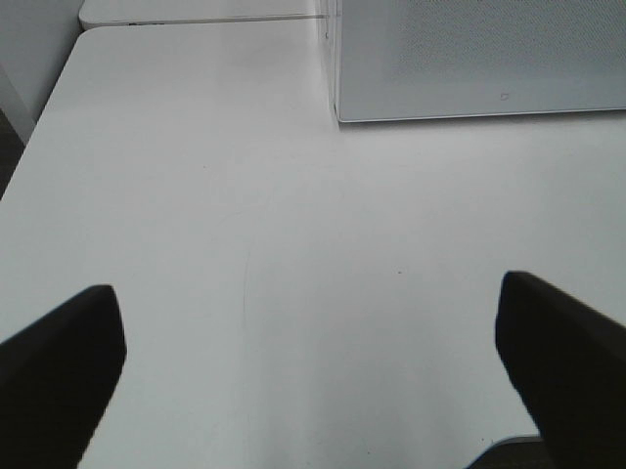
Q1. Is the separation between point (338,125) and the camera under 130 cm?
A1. Yes

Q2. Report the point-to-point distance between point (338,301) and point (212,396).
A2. My estimate is 12.4 cm.

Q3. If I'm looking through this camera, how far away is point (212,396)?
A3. 36.0 cm, roughly.

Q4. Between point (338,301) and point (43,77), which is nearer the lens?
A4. Closer: point (338,301)

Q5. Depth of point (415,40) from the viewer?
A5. Somewhere near 45.8 cm.

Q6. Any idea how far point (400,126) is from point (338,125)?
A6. About 7.0 cm, straight-line.

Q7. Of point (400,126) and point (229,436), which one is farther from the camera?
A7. My answer is point (400,126).

